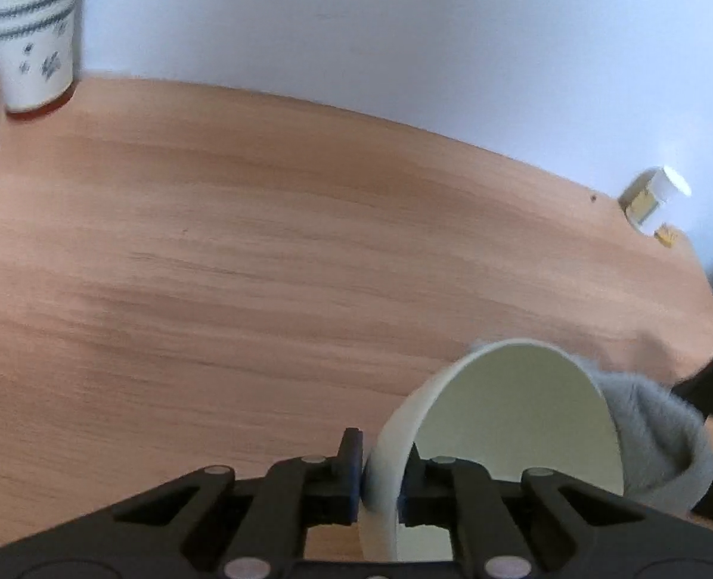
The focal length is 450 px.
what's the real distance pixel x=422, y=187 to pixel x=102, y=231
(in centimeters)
21.7 cm
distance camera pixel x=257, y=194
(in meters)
0.270 m
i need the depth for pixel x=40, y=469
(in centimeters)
14.6 cm
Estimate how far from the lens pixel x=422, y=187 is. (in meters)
0.318 m
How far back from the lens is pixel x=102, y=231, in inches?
8.8 in
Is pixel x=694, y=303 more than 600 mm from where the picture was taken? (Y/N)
N
